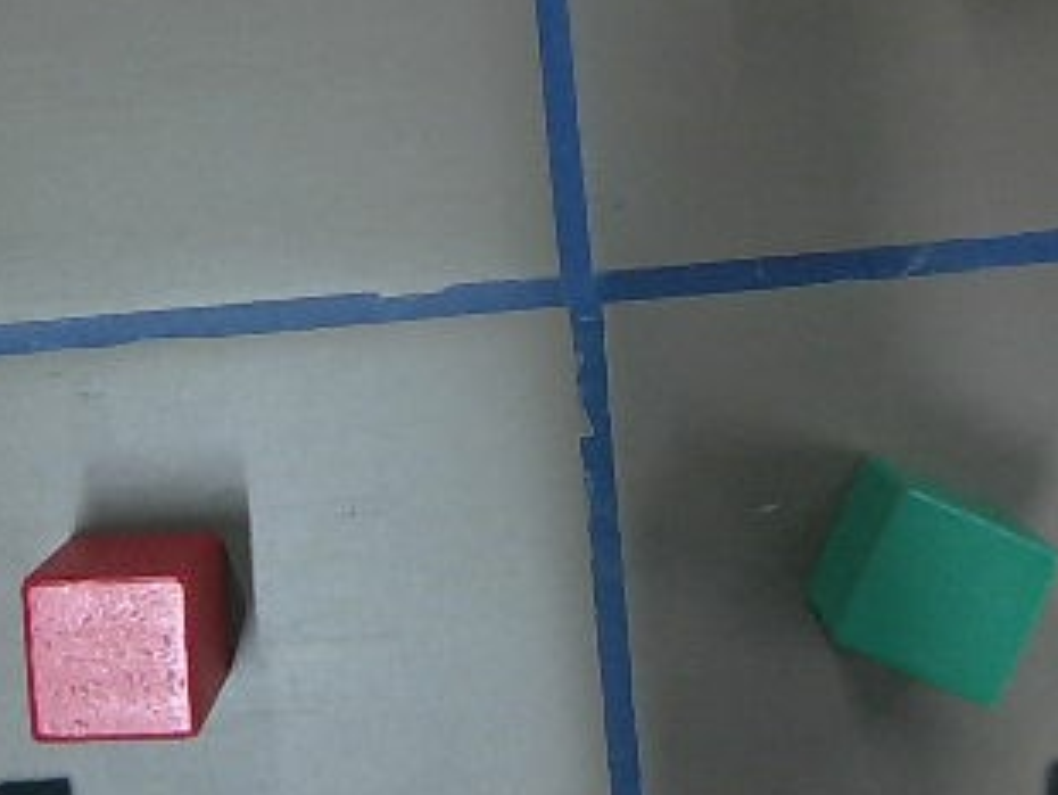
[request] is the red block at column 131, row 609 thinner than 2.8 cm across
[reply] No
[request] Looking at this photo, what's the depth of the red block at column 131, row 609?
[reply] About 45.3 cm
